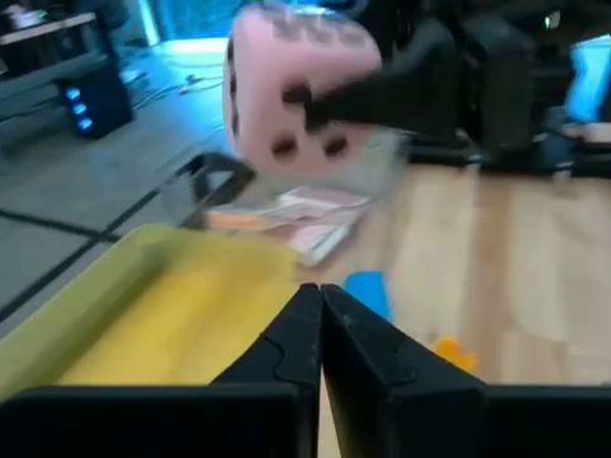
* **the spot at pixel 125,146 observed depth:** 3086 mm
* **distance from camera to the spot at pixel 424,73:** 208 mm
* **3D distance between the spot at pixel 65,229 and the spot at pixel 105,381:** 2170 mm
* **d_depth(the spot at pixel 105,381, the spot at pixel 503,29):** 172 mm
